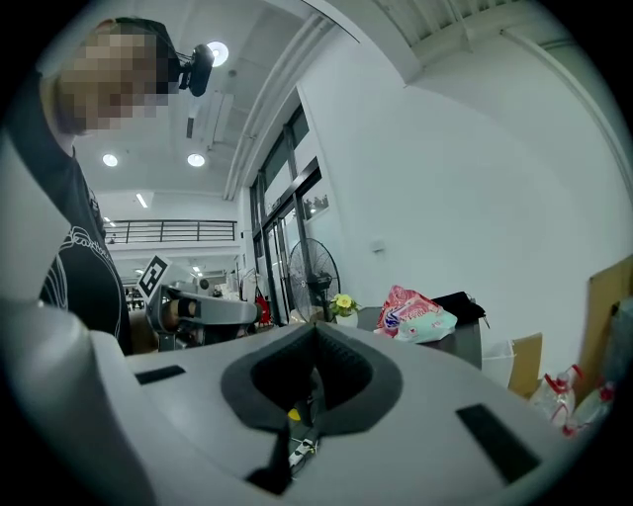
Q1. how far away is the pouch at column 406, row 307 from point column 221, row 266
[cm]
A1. 611 centimeters or so.

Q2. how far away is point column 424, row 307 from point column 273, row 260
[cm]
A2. 330 centimeters or so.

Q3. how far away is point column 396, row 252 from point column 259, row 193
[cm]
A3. 408 centimeters or so.

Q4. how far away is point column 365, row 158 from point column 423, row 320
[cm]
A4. 128 centimeters or so.

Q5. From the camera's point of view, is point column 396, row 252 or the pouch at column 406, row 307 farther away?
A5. Point column 396, row 252 is more distant.

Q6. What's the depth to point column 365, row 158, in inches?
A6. The camera is 44 inches from point column 365, row 158.

